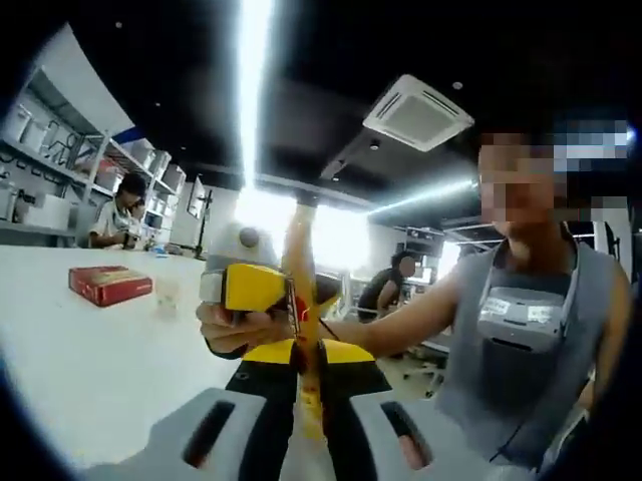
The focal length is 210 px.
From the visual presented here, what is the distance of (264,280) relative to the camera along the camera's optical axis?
117 mm

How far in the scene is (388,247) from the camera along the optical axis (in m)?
5.448

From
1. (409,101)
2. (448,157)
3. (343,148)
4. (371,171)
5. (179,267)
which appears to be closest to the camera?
(179,267)

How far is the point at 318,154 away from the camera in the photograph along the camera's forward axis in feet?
11.420

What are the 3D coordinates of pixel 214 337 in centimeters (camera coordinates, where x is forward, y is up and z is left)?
(18.4, -9.5, 10.5)

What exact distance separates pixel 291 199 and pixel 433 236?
345.2cm

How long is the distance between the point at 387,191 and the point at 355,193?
80.0cm

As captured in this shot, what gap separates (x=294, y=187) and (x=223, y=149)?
1.858 meters

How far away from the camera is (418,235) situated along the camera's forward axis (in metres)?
2.625

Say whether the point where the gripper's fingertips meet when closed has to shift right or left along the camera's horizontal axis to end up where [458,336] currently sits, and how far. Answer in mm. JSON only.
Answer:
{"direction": "right", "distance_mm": 282}

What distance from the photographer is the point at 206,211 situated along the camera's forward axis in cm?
206.6

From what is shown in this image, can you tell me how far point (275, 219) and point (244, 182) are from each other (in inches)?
47.67

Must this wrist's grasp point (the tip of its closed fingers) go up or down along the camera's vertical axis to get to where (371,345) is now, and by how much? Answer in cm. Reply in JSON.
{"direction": "down", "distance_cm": 15.9}

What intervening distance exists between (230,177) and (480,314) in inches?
210.97

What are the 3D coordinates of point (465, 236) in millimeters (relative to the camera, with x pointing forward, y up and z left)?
(4151, 164, -3561)

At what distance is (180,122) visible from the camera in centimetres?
254.4

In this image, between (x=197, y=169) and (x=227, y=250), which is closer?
(x=227, y=250)

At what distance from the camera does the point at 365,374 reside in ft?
0.240

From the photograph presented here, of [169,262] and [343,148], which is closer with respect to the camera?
[169,262]

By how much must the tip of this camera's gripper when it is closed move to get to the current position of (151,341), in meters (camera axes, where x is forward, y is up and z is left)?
(0.130, -0.118, 0.282)

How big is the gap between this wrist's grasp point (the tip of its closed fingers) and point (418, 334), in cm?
35.6

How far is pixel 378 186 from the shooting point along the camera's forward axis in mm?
4216

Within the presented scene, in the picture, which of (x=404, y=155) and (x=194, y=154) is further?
(x=194, y=154)

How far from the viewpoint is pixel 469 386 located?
23.9cm

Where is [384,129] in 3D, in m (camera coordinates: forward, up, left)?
(2.119, 1.325, -0.790)

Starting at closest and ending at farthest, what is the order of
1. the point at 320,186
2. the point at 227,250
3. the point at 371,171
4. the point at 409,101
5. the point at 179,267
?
1. the point at 227,250
2. the point at 179,267
3. the point at 409,101
4. the point at 371,171
5. the point at 320,186

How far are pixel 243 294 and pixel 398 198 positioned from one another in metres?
4.709
